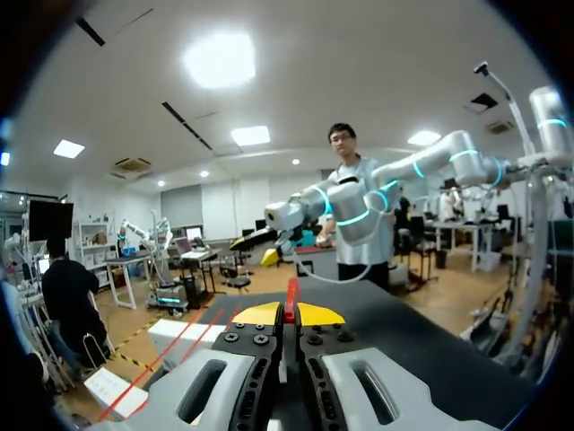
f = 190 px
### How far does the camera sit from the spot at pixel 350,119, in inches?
106.3 in

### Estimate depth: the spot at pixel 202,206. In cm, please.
453.8 cm

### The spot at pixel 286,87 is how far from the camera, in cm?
183.5 cm

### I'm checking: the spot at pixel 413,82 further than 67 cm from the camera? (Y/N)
Y

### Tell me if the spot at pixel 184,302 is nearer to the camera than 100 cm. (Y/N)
N

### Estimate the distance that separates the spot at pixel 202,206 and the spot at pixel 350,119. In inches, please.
156.2 in

